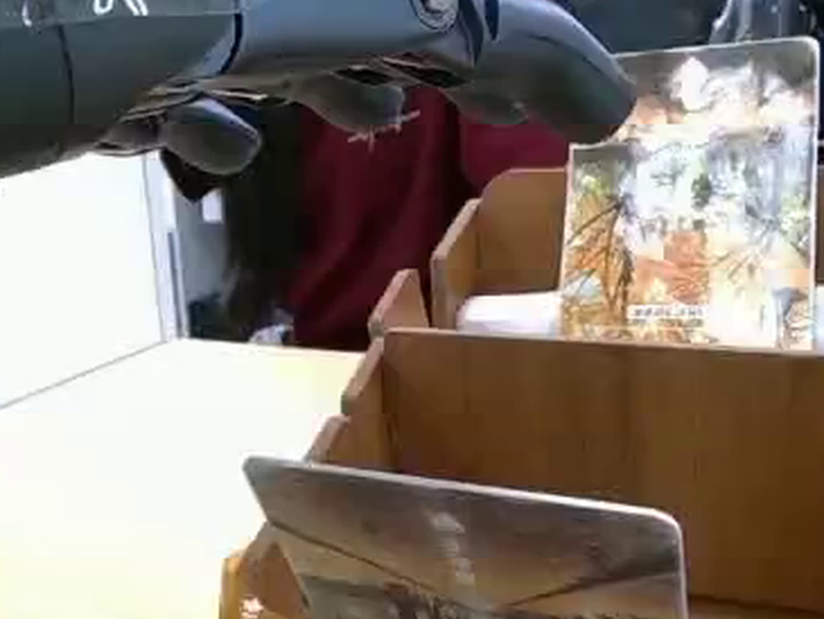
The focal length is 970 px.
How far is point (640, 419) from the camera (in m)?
0.170
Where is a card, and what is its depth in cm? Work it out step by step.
Pixel: (687, 195)
Opposite edges: (570, 186), (814, 194)
Apparent span = sqrt((814 - 570)**2 + (194 - 186)**2) = 244 px
Physical span ~ 5.0 cm
Depth = focal length * physical span / apparent span = 970 * 5.0 / 244 = 19.9 cm
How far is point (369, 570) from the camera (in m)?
0.119
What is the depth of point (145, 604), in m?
0.306
